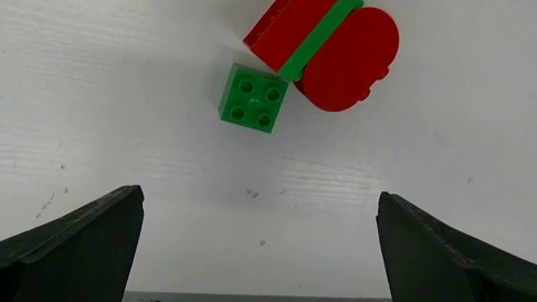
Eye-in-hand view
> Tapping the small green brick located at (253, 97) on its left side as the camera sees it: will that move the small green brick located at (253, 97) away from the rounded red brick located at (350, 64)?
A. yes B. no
B.
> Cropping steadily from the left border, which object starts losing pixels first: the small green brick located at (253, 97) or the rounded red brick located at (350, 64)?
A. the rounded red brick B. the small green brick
B.
